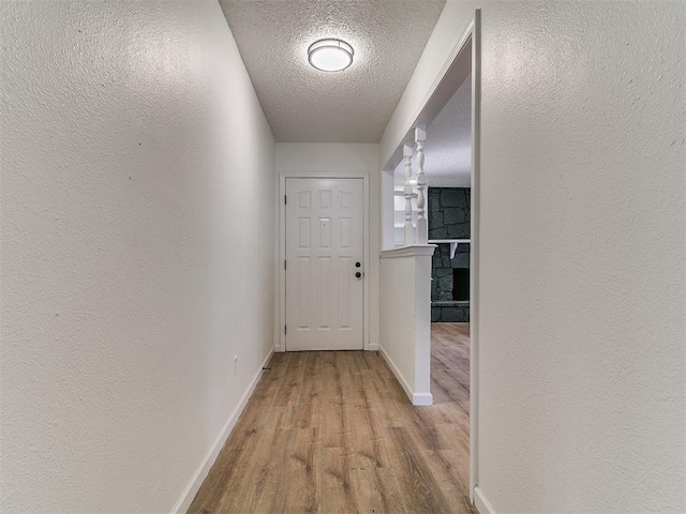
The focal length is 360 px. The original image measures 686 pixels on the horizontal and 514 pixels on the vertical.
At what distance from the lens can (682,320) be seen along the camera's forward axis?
604 mm

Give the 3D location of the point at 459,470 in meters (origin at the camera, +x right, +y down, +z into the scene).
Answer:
(0.55, 1.01, 1.68)

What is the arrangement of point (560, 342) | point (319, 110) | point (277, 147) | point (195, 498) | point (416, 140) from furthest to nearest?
point (277, 147)
point (319, 110)
point (416, 140)
point (195, 498)
point (560, 342)

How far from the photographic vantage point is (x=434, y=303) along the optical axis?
6129mm

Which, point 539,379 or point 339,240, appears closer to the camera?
point 539,379

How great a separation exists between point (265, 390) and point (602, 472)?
2294 mm

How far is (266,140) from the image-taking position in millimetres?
3314

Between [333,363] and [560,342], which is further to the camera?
[333,363]

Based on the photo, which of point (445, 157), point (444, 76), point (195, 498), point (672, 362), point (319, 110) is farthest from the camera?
point (445, 157)

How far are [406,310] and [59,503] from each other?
223 centimetres

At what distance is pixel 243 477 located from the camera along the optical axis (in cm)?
160

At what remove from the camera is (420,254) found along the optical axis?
8.09 feet

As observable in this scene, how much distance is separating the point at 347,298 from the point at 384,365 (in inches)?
34.7

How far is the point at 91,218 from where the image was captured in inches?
32.7

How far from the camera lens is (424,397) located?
7.97ft

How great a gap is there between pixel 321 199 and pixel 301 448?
2.63 meters

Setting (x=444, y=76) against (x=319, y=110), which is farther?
(x=319, y=110)

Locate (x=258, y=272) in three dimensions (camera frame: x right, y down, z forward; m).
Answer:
(-0.70, 0.13, 2.98)

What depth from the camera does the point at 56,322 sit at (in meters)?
0.73

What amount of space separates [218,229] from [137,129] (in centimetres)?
83

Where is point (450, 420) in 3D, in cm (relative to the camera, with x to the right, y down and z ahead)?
(67, 102, 222)

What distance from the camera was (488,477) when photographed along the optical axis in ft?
4.38

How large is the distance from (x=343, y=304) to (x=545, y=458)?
2999mm
